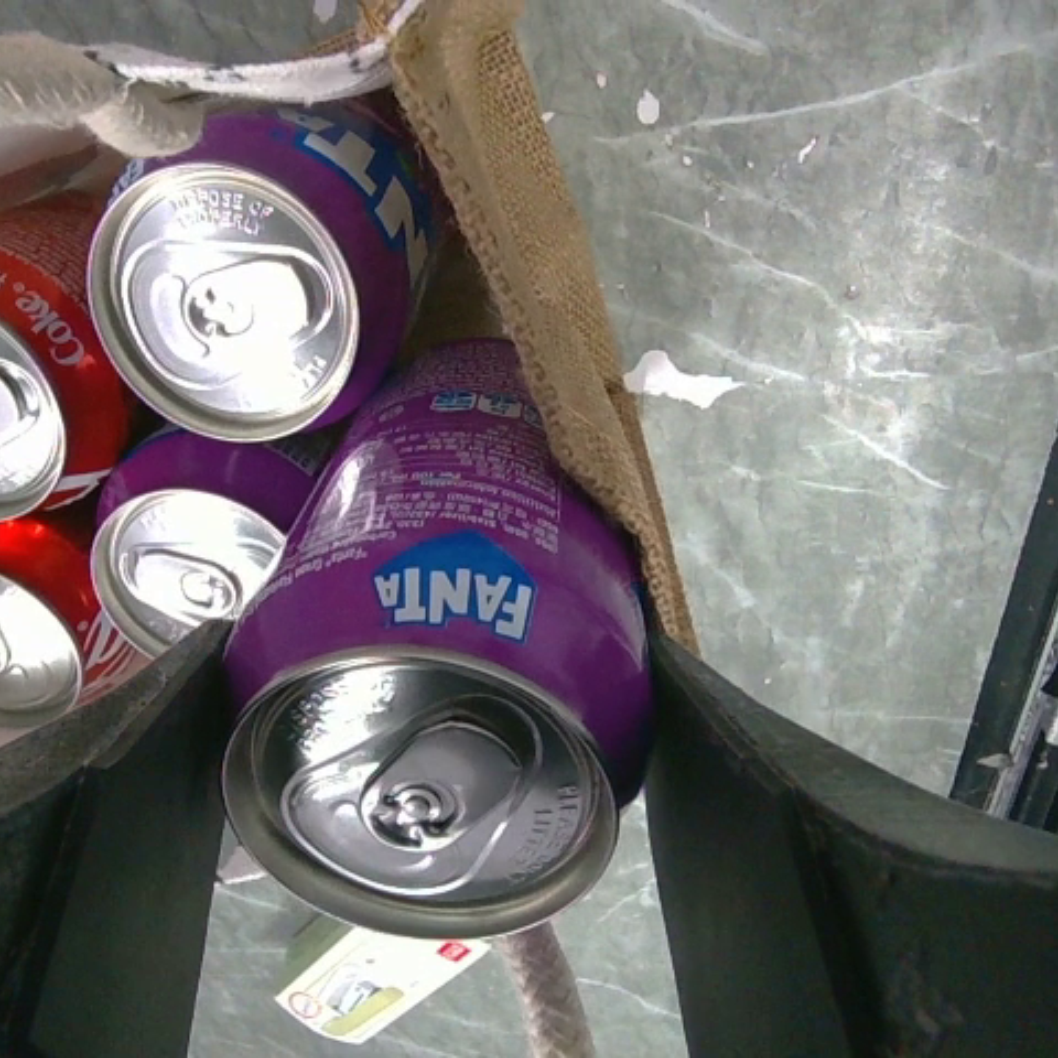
(1) Grasp planning: width of the purple Fanta aluminium can @ (437, 660)? Roughly is fine. Tell me briefly.
Solution: Around 2 inches across.
(2) Guess how far the canvas bag is from the lens. Roughly is fine. Tell me briefly.
Solution: 4 inches from the camera.
(3) Distance of the purple Fanta aluminium can @ (437, 660) from the lens? Roughly is fine. Tell me briefly.
Solution: The depth is 4 inches.
